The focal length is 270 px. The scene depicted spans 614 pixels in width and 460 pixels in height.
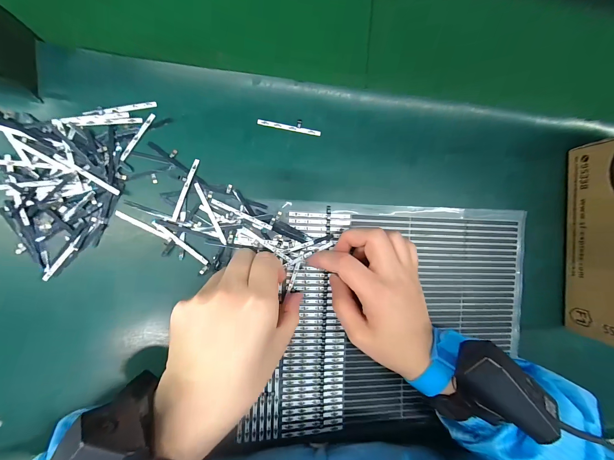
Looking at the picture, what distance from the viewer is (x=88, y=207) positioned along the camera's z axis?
233mm

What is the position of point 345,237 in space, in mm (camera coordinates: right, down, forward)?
(35, 7, 242)

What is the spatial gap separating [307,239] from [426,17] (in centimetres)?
65.2

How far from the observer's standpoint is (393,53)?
67.1 centimetres

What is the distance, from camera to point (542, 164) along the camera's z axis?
29.2cm

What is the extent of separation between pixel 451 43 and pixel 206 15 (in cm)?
50.5

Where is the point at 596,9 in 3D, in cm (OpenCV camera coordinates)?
(41.8, -31.8, 38.6)

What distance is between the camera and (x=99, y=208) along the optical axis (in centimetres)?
23.5

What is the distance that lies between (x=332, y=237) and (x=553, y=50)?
0.492m

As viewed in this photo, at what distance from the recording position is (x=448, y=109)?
0.884 feet

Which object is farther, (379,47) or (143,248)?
(379,47)

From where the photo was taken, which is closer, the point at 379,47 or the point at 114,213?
the point at 114,213

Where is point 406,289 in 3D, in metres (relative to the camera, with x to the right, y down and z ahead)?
(0.082, 0.049, 0.220)

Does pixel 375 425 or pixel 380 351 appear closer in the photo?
pixel 380 351

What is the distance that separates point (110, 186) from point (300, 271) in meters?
0.182

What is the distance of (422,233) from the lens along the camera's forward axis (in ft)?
0.906

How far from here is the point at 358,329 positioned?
8.95 inches

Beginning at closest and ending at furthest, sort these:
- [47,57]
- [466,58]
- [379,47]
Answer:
1. [47,57]
2. [466,58]
3. [379,47]

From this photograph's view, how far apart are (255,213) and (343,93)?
0.143 m

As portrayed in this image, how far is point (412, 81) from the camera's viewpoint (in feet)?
2.150

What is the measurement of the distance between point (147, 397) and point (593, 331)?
398 millimetres

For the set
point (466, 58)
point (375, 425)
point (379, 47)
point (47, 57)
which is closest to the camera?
point (47, 57)

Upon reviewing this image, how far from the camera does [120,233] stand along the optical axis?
23.8cm
